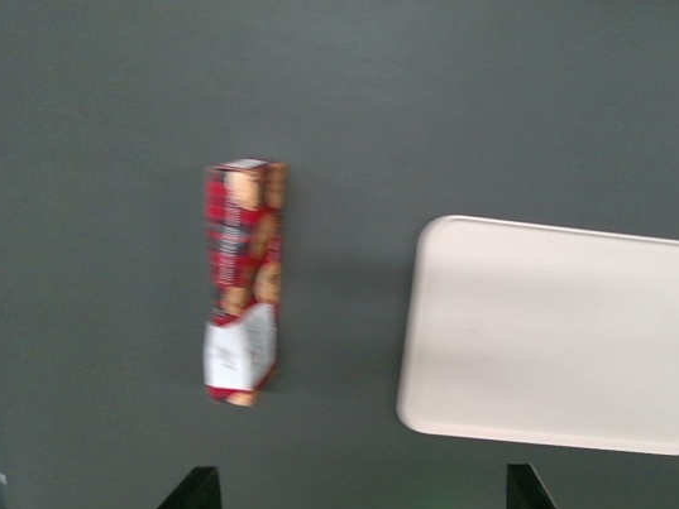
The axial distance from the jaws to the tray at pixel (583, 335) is 0.338 m.
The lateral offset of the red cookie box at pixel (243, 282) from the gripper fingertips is 0.117 m left.
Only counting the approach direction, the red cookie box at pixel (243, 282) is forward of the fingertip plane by 0.267 m.
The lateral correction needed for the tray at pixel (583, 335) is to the right.
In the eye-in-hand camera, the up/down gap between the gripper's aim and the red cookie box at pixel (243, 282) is 0.032 m up.
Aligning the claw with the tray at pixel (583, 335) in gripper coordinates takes 0.207 m right and 0.031 m down.
